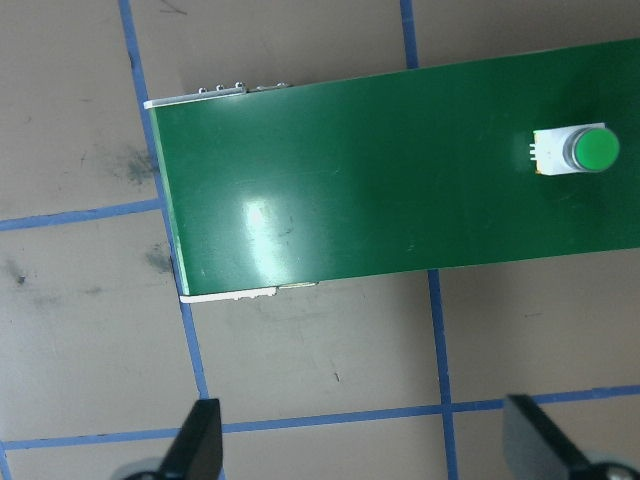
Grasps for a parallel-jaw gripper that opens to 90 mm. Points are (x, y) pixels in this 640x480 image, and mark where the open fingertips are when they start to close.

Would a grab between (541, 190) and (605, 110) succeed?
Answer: Yes

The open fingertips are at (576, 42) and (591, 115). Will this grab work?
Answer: No

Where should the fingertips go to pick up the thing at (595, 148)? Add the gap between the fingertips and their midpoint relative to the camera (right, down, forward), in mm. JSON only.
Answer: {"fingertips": [[569, 187], [572, 109]], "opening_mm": 52, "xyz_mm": [168, -61, 317]}

